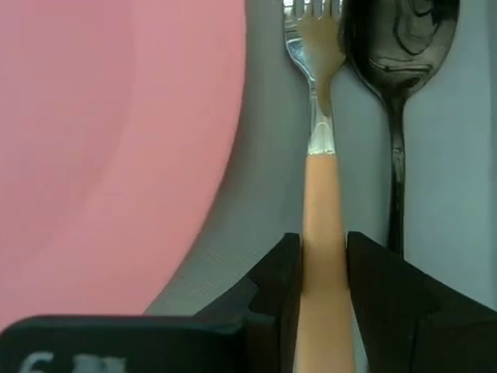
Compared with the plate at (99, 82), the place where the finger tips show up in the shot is lower.
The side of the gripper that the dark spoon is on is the right.
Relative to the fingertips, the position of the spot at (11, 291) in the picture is lower.
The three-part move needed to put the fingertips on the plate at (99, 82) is 73 mm to the left, 51 mm up and 21 mm forward.
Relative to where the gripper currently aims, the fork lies 0 mm to the right and 18 mm down.
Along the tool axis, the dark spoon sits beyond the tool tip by 28 mm.
